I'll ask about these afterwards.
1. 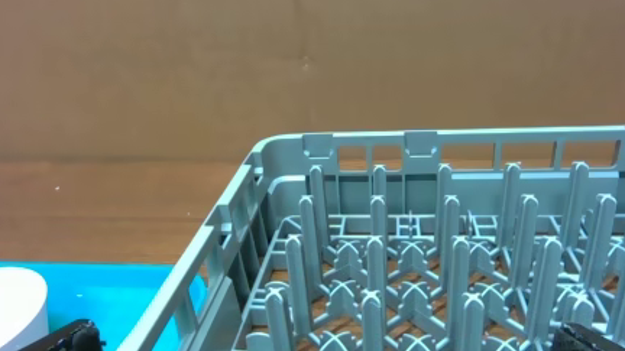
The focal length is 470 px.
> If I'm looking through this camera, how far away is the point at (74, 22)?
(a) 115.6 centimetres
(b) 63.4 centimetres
(b) 63.4 centimetres
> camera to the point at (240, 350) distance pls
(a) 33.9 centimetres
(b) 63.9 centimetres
(a) 33.9 centimetres
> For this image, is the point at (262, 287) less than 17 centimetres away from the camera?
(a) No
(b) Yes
(a) No
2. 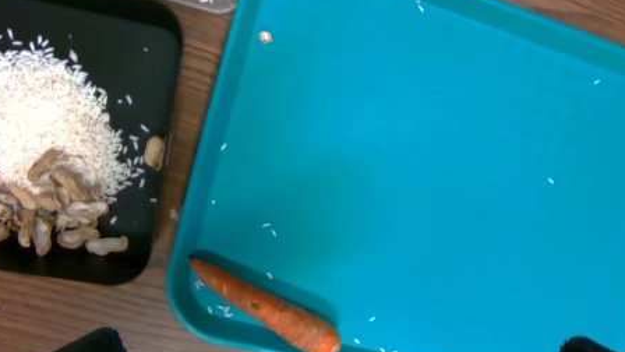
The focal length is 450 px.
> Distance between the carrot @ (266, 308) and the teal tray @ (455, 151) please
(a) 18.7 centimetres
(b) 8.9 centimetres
(a) 18.7 centimetres
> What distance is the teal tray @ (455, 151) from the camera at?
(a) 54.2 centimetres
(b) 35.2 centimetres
(b) 35.2 centimetres
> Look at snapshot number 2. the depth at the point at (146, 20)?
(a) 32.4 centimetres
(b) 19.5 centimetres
(a) 32.4 centimetres
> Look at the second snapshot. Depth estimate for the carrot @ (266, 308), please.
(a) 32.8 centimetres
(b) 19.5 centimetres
(a) 32.8 centimetres
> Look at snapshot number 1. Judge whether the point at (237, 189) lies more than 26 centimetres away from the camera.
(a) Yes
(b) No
(a) Yes
